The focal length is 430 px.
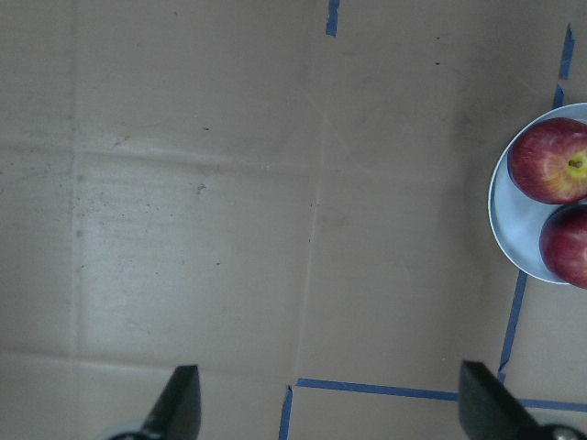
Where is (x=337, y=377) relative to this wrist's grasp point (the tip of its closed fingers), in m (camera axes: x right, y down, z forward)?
(0.036, 0.119, 0.319)

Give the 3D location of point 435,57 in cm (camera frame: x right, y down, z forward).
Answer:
(13.9, -16.2, 42.3)

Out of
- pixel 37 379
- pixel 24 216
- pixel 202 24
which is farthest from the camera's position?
pixel 37 379

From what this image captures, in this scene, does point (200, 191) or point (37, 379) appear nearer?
point (200, 191)

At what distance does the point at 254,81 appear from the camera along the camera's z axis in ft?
1.397

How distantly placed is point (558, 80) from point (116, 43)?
441 mm

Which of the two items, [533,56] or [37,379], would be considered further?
[37,379]

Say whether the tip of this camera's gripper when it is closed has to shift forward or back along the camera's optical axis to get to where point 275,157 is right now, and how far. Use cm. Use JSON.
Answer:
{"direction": "forward", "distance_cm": 27.8}

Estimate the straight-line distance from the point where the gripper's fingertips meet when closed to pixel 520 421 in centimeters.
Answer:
6.9

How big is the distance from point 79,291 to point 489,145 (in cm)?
45.9

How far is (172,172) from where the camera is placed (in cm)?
44.0

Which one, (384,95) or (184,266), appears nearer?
(384,95)

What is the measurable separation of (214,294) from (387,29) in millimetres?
325

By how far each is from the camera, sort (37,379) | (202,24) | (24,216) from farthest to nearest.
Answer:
(37,379)
(24,216)
(202,24)

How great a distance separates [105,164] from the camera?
438mm

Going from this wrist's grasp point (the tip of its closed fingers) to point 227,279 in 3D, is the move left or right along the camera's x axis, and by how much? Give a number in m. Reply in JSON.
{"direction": "left", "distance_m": 0.084}

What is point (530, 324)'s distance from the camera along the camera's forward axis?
1.543ft

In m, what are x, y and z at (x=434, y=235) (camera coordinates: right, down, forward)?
(0.147, 0.016, 0.453)

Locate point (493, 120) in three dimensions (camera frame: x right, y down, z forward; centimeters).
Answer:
(20.2, -10.1, 43.3)

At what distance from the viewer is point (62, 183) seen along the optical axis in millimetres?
441

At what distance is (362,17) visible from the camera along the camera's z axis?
0.417 m

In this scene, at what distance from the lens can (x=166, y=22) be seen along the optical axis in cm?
41.6

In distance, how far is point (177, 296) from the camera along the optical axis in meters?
0.462

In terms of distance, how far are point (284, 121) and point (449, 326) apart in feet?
0.936

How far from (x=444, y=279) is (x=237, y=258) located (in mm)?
224

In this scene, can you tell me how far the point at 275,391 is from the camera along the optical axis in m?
0.481

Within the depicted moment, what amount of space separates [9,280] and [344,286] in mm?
361
